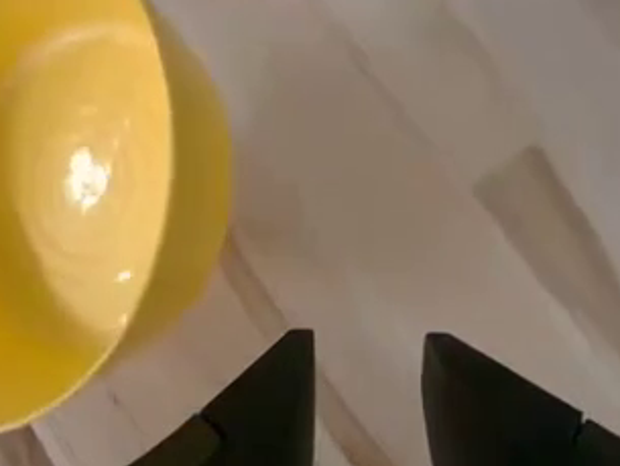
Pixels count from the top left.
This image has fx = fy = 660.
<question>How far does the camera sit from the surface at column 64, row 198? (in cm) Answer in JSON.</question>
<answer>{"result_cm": 18.2}</answer>
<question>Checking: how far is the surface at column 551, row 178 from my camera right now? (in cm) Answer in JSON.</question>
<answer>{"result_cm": 24.8}</answer>
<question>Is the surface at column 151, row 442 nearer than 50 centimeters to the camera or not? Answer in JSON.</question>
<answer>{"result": true}</answer>
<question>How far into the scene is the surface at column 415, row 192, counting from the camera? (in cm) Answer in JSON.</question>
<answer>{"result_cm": 25.0}</answer>
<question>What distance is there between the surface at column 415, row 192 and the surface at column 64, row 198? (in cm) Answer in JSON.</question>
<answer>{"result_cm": 12.8}</answer>
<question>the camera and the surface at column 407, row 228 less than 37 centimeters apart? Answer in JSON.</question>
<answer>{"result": true}</answer>
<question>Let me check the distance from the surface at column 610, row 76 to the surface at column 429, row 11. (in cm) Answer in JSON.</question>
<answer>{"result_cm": 7.5}</answer>
